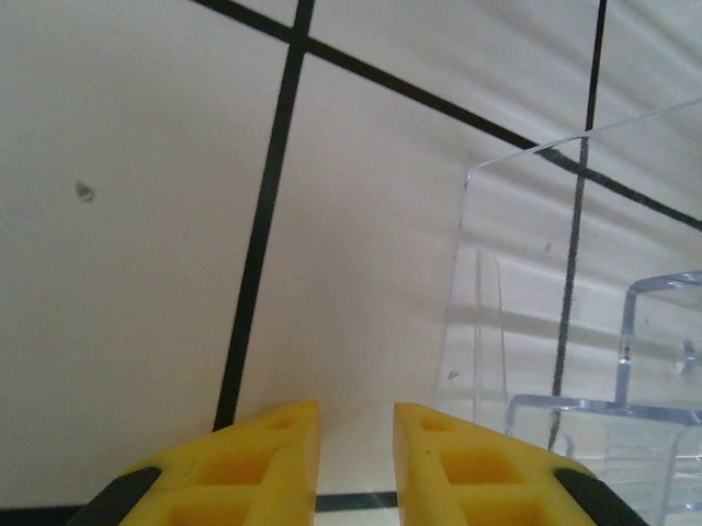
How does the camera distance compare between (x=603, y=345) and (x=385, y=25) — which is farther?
(x=603, y=345)

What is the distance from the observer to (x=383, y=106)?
4.14 inches

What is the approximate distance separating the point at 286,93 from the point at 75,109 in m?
0.040

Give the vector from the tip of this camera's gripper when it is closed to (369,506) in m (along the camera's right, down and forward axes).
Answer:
(0.003, 0.023, 0.008)

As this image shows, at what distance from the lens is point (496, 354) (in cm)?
12.1

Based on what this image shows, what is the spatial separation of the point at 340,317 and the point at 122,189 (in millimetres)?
51

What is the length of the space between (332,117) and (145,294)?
55 mm

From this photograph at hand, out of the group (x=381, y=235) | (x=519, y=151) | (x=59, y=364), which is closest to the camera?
(x=59, y=364)

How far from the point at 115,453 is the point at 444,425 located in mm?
60

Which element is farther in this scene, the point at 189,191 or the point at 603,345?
the point at 603,345

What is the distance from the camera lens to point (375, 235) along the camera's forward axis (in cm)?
10.3

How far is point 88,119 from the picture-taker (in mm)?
77

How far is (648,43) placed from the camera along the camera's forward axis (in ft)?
0.516

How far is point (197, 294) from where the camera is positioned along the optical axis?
0.085m

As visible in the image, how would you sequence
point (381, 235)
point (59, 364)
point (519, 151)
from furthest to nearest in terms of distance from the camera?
point (519, 151) > point (381, 235) > point (59, 364)

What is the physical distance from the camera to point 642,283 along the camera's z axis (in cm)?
15.3

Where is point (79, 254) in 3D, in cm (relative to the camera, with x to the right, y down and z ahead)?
(-4.8, -0.2, 7.6)

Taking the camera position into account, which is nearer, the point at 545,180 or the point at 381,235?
the point at 381,235

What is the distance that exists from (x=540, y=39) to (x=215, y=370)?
13.1 centimetres

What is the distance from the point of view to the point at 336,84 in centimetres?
9.9

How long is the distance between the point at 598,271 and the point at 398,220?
0.080 metres

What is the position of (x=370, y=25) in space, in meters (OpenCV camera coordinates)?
(0.005, -0.058, 0.104)

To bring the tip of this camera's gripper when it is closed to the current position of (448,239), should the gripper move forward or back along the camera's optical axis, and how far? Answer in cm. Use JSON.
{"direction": "forward", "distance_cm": 2.0}

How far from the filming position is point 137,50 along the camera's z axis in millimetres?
80

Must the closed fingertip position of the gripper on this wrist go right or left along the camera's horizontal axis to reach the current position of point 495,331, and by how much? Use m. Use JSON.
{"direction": "right", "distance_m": 0.039}

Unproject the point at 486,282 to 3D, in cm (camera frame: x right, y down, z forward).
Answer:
(3.8, 0.5, 12.0)

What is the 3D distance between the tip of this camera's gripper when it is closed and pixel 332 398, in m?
0.008
